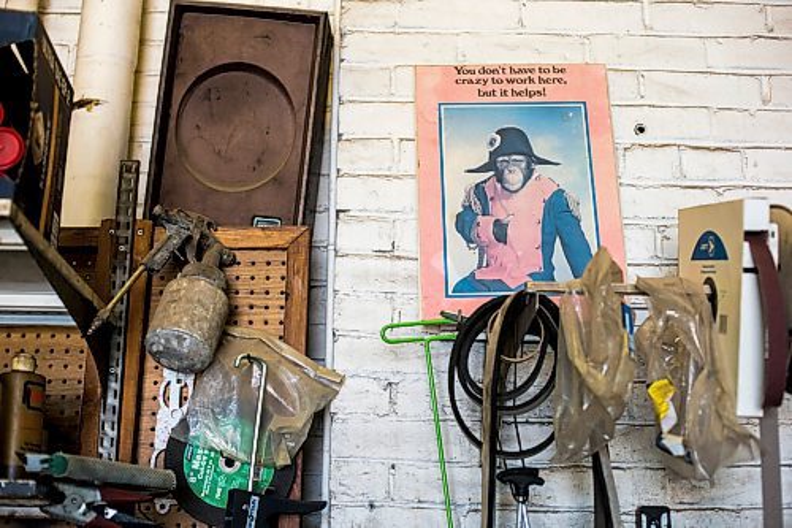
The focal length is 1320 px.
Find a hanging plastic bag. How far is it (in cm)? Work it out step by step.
Pixel: (591, 362)
Endpoints: (582, 457), (602, 248)
Apparent span = √((602 - 582)² + (457 - 248)²) = 210 px
Physical span ≈ 31.1 cm
Depth = focal length · physical span / apparent span = 1320 · 31.1 / 210 = 195.5 cm
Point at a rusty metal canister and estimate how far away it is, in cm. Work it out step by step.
Pixel: (189, 319)
Endpoints: (171, 368), (209, 265)
Apparent span = √((209 - 171)² + (368 - 265)²) = 110 px
Physical span ≈ 16.7 cm
Depth = focal length · physical span / apparent span = 1320 · 16.7 / 110 = 200.4 cm
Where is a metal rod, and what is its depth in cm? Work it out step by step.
Pixel: (571, 287)
Endpoints: (526, 286), (712, 292)
Apparent span = √((712 - 526)² + (292 - 286)²) = 186 px
Physical span ≈ 28.1 cm
Depth = focal length · physical span / apparent span = 1320 · 28.1 / 186 = 199.4 cm
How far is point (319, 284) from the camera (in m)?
2.307
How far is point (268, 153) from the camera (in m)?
2.276
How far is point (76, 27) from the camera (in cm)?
241.3
